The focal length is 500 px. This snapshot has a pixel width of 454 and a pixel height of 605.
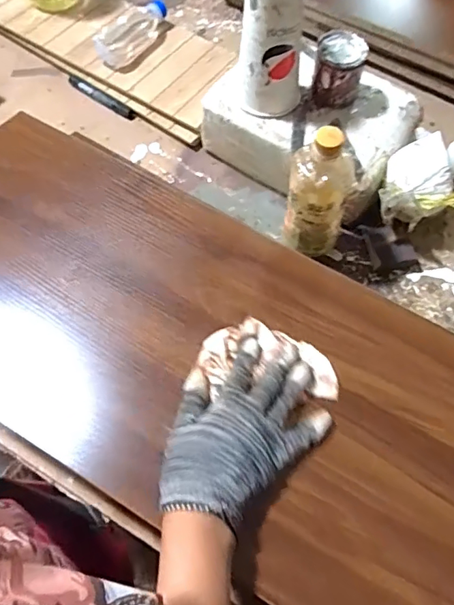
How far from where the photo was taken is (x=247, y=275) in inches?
22.37

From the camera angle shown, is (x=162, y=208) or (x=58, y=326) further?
(x=162, y=208)

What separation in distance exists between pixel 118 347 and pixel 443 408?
33.4 cm

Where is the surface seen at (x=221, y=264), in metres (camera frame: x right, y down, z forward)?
(-0.006, -0.045, 0.578)

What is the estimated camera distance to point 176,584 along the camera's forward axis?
1.162 ft

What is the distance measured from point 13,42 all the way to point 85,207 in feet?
1.598

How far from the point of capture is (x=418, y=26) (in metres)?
0.885

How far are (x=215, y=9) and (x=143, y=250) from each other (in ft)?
2.017

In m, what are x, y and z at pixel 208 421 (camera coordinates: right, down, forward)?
(-0.016, 0.103, 0.439)

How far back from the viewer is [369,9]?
0.920 m

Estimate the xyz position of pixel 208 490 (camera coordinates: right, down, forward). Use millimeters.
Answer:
(-14, 147, 399)

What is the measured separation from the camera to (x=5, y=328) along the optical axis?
53.0cm

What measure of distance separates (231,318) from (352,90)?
1.169ft

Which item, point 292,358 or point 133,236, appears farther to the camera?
point 133,236

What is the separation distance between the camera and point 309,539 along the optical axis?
434mm

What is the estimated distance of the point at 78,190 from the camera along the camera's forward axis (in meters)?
0.620

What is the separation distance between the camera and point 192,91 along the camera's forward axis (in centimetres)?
77.2

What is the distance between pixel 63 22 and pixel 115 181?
432 millimetres

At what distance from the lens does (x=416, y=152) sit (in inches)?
24.91

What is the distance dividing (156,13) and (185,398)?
27.01 inches

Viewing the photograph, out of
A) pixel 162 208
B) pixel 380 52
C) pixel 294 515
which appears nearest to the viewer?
pixel 294 515

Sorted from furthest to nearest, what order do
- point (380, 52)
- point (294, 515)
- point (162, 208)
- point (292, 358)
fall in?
point (380, 52), point (162, 208), point (292, 358), point (294, 515)

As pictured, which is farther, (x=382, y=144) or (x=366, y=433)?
(x=382, y=144)
